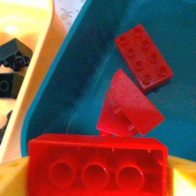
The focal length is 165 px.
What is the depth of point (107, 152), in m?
0.072
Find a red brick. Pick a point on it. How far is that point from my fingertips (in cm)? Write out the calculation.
Where the fingertips would meet: pixel (96, 163), depth ≈ 9.3 cm
Red brick: pixel (97, 162), depth ≈ 6.7 cm
Forward = object depth − fingertip depth = 6.7 − 9.3 = -2.6 cm
Right of the fingertips ≈ 0.0 cm
Down from the fingertips ≈ -1.1 cm
Distance = √(forward² + right² + down²) = √((-2.6)² + 0.0² + (-1.1)²) = 2.8 cm
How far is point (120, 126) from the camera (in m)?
0.145
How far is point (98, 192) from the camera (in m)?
0.069
